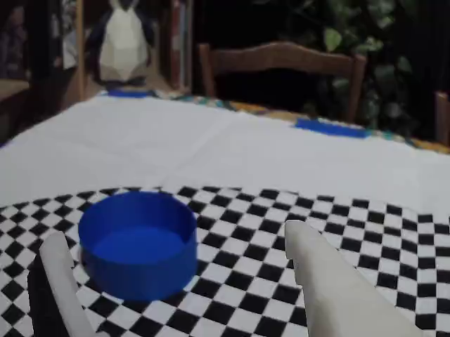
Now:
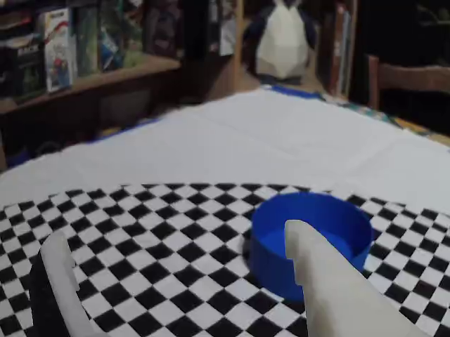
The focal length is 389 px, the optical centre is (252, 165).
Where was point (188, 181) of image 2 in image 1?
[32, 199]
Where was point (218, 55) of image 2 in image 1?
[62, 70]
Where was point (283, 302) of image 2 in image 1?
[123, 303]
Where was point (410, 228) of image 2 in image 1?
[247, 211]
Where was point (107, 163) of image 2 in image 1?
out of view
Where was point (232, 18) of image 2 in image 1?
[72, 30]
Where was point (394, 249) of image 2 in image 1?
[231, 236]
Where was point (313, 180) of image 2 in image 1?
[144, 179]
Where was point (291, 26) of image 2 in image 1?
[130, 28]
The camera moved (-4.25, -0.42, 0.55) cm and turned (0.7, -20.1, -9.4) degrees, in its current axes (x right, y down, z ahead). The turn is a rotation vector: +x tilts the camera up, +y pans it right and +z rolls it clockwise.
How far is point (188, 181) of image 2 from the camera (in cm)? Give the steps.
Match in image 1: (32, 199)
Lens distortion: too large to triangulate
Depth by eye ≈ 42.8 cm
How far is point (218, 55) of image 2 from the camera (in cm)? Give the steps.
Match in image 1: (62, 70)
Lens distortion: too large to triangulate
Depth by eye ≈ 115.2 cm
